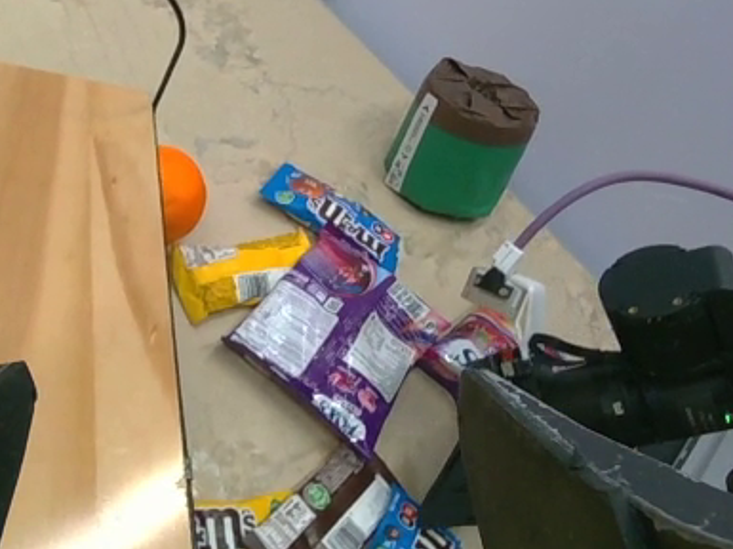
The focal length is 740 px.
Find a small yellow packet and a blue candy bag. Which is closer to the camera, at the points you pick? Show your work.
Small yellow packet: at (217, 279), depth ≈ 55.8 cm
Blue candy bag: at (301, 195), depth ≈ 65.9 cm
Depths: 55.8 < 65.9
Closer: small yellow packet
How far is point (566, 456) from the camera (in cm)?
9.6
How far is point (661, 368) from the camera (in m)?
0.410
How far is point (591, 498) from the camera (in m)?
0.088
